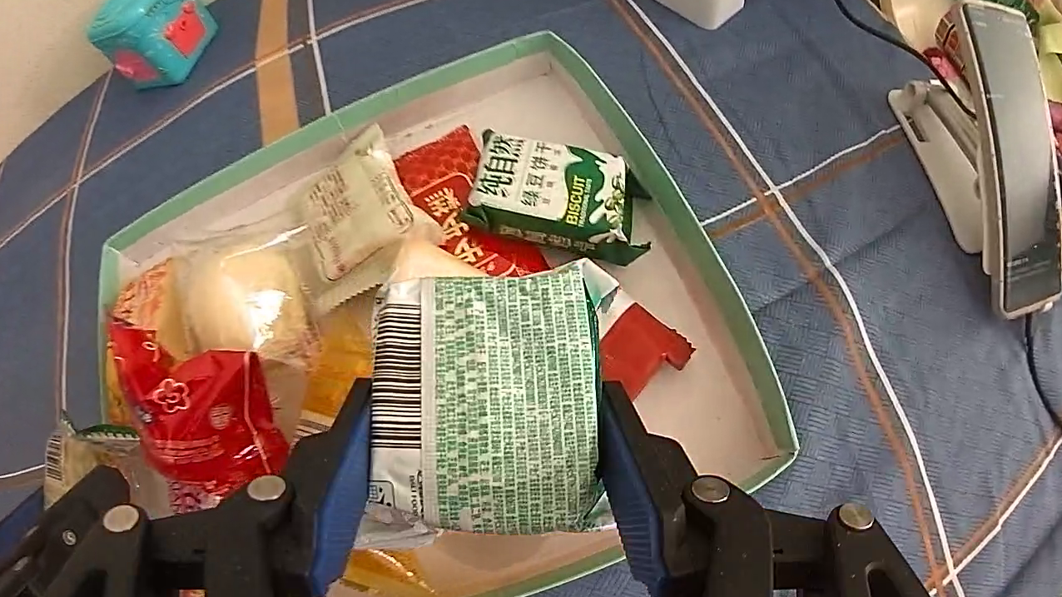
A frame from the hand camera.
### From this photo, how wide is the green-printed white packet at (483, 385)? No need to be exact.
0.05 m or so.

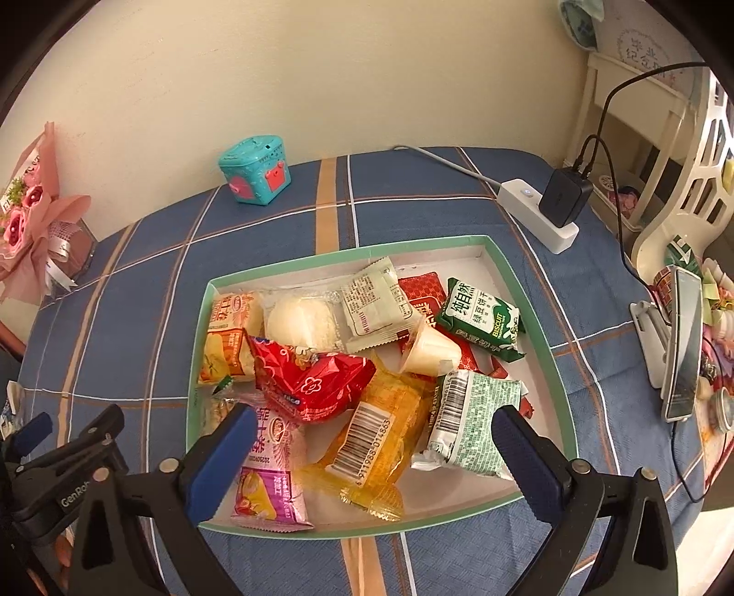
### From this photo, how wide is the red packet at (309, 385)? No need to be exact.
0.04 m or so.

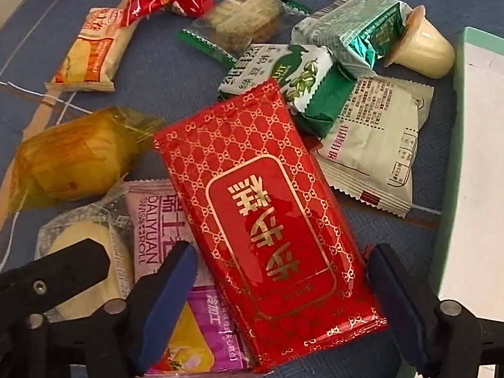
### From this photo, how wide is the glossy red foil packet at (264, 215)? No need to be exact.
0.06 m or so.

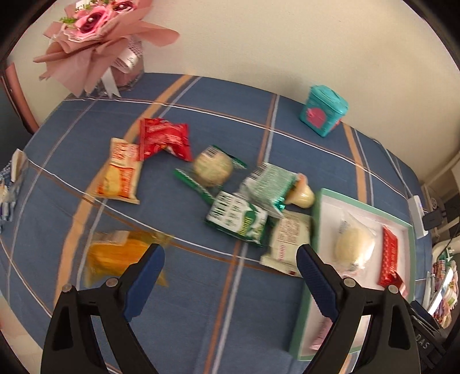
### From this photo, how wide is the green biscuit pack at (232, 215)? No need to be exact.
0.04 m or so.

